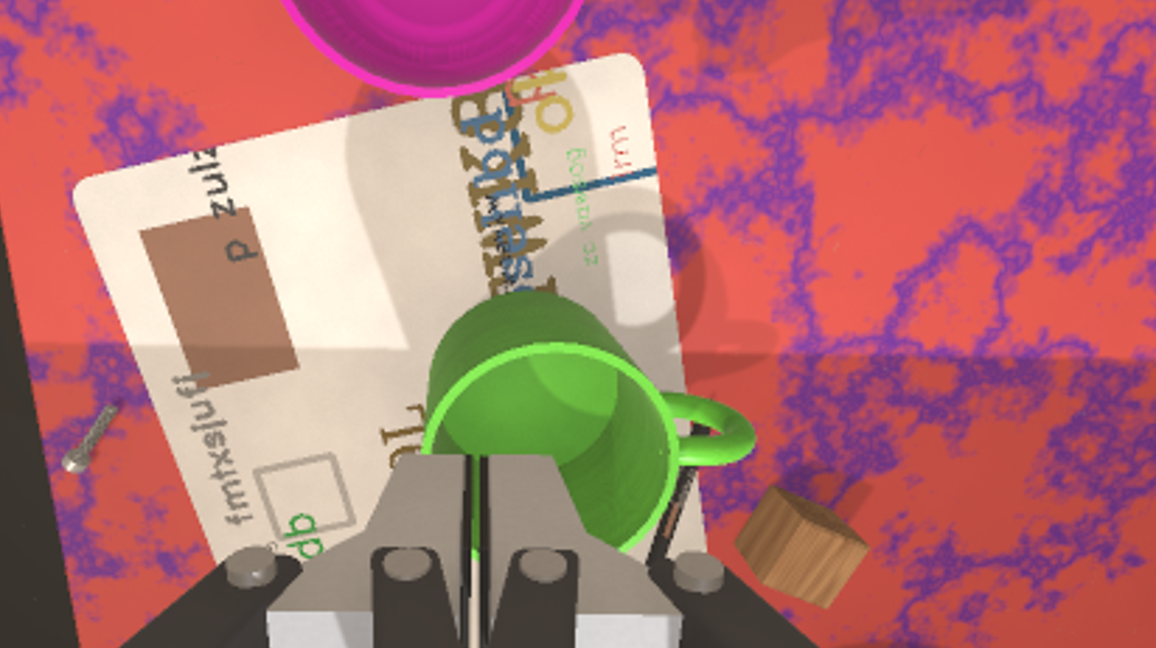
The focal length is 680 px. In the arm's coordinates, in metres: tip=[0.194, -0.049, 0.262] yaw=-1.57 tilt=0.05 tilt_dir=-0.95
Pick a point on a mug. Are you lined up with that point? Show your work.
Mug: pixel (568, 410)
Spot straight below the gripper: (461, 271)
Offset right in the image ≈ 0.045 m
Offset up in the image ≈ -0.058 m
Image right, in the arm's axes = (cos(yaw), sin(yaw)) = (cos(-1.57), sin(-1.57)) = (0.001, -1.000)
Image up, in the arm's axes = (-sin(yaw), cos(yaw)) = (1.000, 0.001)
Move = offset right × image right + offset up × image up = 0.045 × (0.001, -1.000) + (-0.058) × (1.000, 0.001) = (-0.058, -0.045) m
New position = tip + move = (0.194, -0.049) + (-0.058, -0.045) = (0.136, -0.094) m
Distance to move = √((-0.058)² + (-0.045)²) = 0.073 m
Lined up (within 0.02 m)? 0.073 ≥ 0.02, so no
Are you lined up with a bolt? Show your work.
Bolt: pixel (91, 439)
Spot straight below the gripper: (461, 271)
Offset right in the image ≈ -0.151 m
Offset up in the image ≈ -0.069 m
Image right, in the arm's axes = (cos(yaw), sin(yaw)) = (cos(-1.57), sin(-1.57)) = (0.001, -1.000)
Image up, in the arm's axes = (-sin(yaw), cos(yaw)) = (1.000, 0.001)
Move = offset right × image right + offset up × image up = -0.151 × (0.001, -1.000) + (-0.069) × (1.000, 0.001) = (-0.069, 0.151) m
New position = tip + move = (0.194, -0.049) + (-0.069, 0.151) = (0.125, 0.102) m
Distance to move = √((-0.069)² + 0.151²) = 0.166 m
Lined up (within 0.02 m)? 0.166 ≥ 0.02, so no
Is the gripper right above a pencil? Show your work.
Pencil: pixel (677, 506)
Spot straight below the gripper: (461, 271)
Offset right in the image ≈ 0.094 m
Offset up in the image ≈ -0.101 m
Image right, in the arm's axes = (cos(yaw), sin(yaw)) = (cos(-1.57), sin(-1.57)) = (0.001, -1.000)
Image up, in the arm's axes = (-sin(yaw), cos(yaw)) = (1.000, 0.001)
Move = offset right × image right + offset up × image up = 0.094 × (0.001, -1.000) + (-0.101) × (1.000, 0.001) = (-0.101, -0.094) m
New position = tip + move = (0.194, -0.049) + (-0.101, -0.094) = (0.093, -0.143) m
Distance to move = √((-0.101)² + (-0.094)²) = 0.138 m
Lined up (within 0.02 m)? 0.138 ≥ 0.02, so no
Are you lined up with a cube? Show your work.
Cube: pixel (801, 548)
Spot straight below the gripper: (461, 271)
Offset right in the image ≈ 0.138 m
Offset up in the image ≈ -0.107 m
Image right, in the arm's axes = (cos(yaw), sin(yaw)) = (cos(-1.57), sin(-1.57)) = (0.001, -1.000)
Image up, in the arm's axes = (-sin(yaw), cos(yaw)) = (1.000, 0.001)
Move = offset right × image right + offset up × image up = 0.138 × (0.001, -1.000) + (-0.107) × (1.000, 0.001) = (-0.107, -0.138) m
New position = tip + move = (0.194, -0.049) + (-0.107, -0.138) = (0.087, -0.187) m
Distance to move = √((-0.107)² + (-0.138)²) = 0.175 m
Lined up (within 0.02 m)? 0.175 ≥ 0.02, so no
